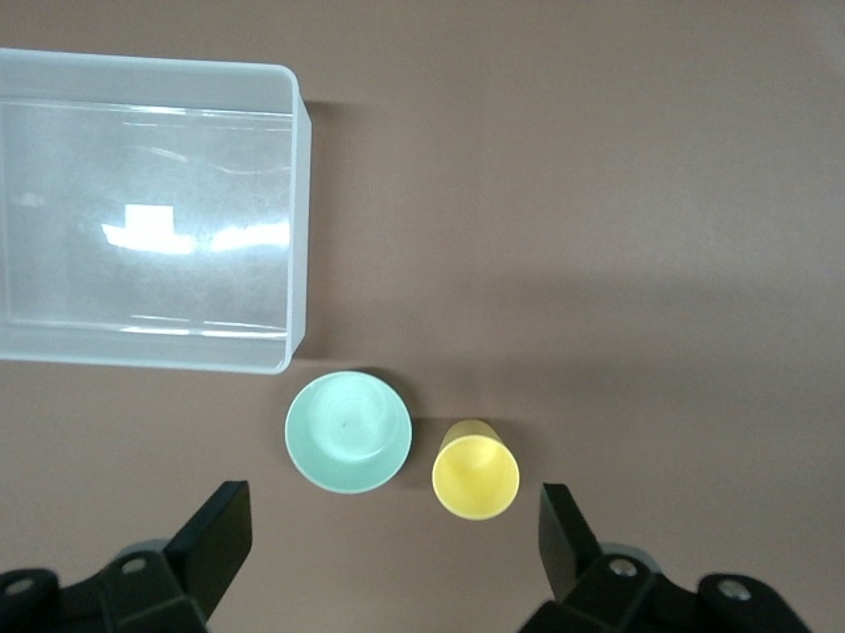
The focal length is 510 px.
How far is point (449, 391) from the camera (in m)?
0.522
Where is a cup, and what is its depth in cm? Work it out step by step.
Pixel: (477, 471)
Edge pixels: (442, 504), (503, 443)
Span in pixels = √((503 − 442)² + (504 − 443)²) = 86 px
Real span ≈ 8.5 cm
Distance from the camera = focal length × real span / span in pixels = 510 × 8.5 / 86 = 50.4 cm
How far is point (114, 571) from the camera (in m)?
0.104
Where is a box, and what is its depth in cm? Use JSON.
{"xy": [153, 174], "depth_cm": 49.0}
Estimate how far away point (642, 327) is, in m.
0.515
